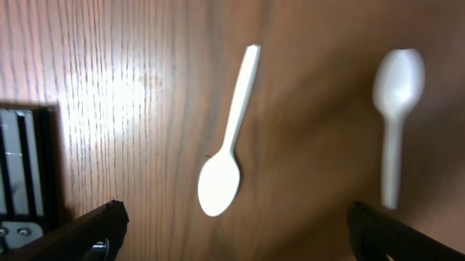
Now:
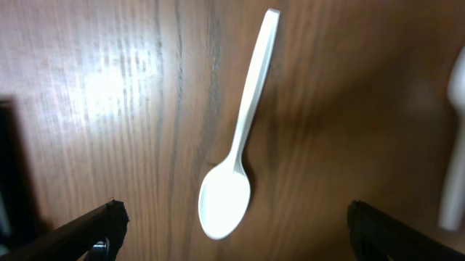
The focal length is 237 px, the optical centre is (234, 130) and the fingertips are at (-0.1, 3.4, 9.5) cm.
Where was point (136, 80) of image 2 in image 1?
[155, 91]
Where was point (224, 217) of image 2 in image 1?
[218, 199]
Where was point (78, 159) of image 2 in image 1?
[102, 153]
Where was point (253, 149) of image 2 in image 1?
[241, 145]
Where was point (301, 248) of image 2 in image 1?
[281, 226]
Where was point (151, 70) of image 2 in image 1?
[166, 85]
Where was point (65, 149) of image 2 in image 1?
[93, 145]
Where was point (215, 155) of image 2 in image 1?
[211, 150]
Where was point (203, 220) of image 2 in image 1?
[201, 202]
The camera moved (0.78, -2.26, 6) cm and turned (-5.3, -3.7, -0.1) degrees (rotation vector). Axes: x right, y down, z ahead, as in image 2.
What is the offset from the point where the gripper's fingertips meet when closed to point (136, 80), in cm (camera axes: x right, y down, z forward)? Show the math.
Same point in image 1: (155, 91)
Lens distortion: small
With the camera's turn undone = (155, 91) rotated by (5.3, 3.7, 0.1) degrees = (170, 69)
Shift in x = 170 - 136 = 34 px
Pixels from centre = 170 - 234 = -64 px
Depth = (focal length * move right - pixels from centre * move ahead) / shift = (237 * 0.78 - (-64) * 6) / 34 = (184.86 - (-384)) / 34 = 568.86 / 34 = 16.7 cm
Right of the camera = (x - centre x) * depth / focal length = (136 - 234) * 16.7 / 237 = -6.9 cm
Down from the camera = (y - centre y) * depth / focal length = (80 - 130) * 16.7 / 237 = -3.5 cm
From the fingertips = (right, down, depth) - fingertips = (-6.9, -3.5, 16.7) - (-0.1, 3.4, 9.5) = (-6.8, -6.9, 7.2) cm
Between the fingers? no
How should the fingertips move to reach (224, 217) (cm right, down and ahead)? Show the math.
Same point in image 1: (218, 199)
Lens distortion: small
With the camera's turn undone = (218, 199) rotated by (5.3, 3.7, 0.1) degrees = (233, 176)
Shift in y = 176 - 217 = -41 px
Pixels from centre = 176 - 130 = 46 px
Depth = (focal length * move down - pixels from centre * move ahead) / shift = (237 * (-2.26) - 46 * 6) / (-41) = (-535.62 - 276) / (-41) = -811.62 / (-41) = 19.8 cm
Right of the camera = (x - centre x) * depth / focal length = (224 - 234) * 19.8 / 237 = -0.8 cm
Down from the camera = (y - centre y) * depth / focal length = (217 - 130) * 19.8 / 237 = 7.3 cm
From the fingertips = (right, down, depth) - fingertips = (-0.8, 7.3, 19.8) - (-0.1, 3.4, 9.5) = (-0.7, 3.9, 10.3) cm
Between the fingers? no
